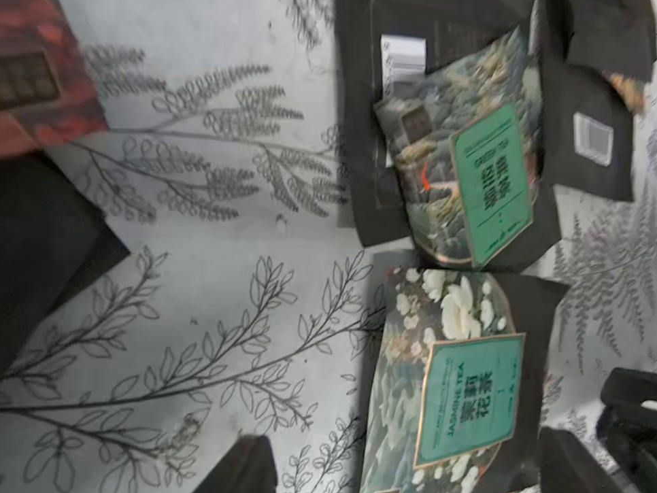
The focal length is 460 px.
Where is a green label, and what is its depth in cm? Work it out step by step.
Location: (473, 371)
Endpoints: (463, 452), (475, 339)
Apparent size = √((475 - 463)² + (452 - 339)²) = 114 px
True size ≈ 3.7 cm
Distance = focal length × true size / apparent size = 460 × 3.7 / 114 = 14.9 cm
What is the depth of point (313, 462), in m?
0.133
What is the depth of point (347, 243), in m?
0.137
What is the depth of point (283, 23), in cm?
12.0
